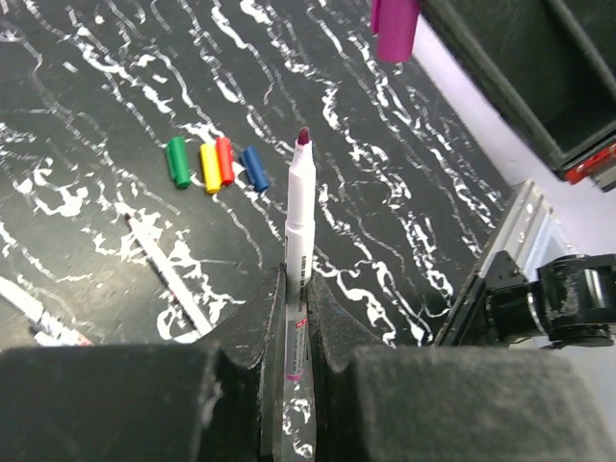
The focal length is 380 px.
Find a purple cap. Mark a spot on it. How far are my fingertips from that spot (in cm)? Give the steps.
Where the fingertips would meet: at (296, 281), depth ≈ 14.9 cm
Purple cap: at (395, 16), depth ≈ 10.7 cm
Forward = object depth − fingertip depth = 10.7 − 14.9 = -4.2 cm
Right of the fingertips ≈ 2.9 cm
Down from the fingertips ≈ -8.1 cm
Total distance = √(forward² + right² + down²) = √((-4.2)² + 2.9² + (-8.1)²) = 9.6 cm
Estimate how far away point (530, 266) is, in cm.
56.0
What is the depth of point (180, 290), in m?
0.278
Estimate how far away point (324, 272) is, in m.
0.360
